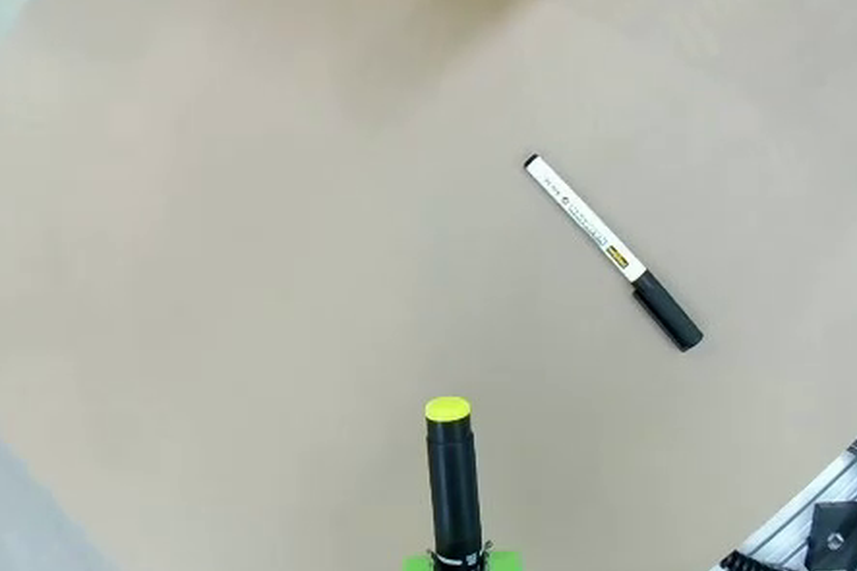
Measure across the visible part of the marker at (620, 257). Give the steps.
Actual size ≈ 13.8 cm
Endpoints: (533, 155), (695, 345)
Size in pixels = √((695 − 533)² + (345 − 155)²) = 250 px
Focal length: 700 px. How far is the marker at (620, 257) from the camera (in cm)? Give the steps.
Distance from the camera = focal length × actual size ÷ size in pixels = 700 × 13.8 ÷ 250 = 38.6 cm
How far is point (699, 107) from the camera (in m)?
0.348
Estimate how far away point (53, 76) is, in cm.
40.0
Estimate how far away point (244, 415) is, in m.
0.428
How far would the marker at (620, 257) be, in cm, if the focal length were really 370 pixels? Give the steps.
Distance from the camera = focal length × actual size ÷ size in pixels = 370 × 13.8 ÷ 250 = 20.4 cm
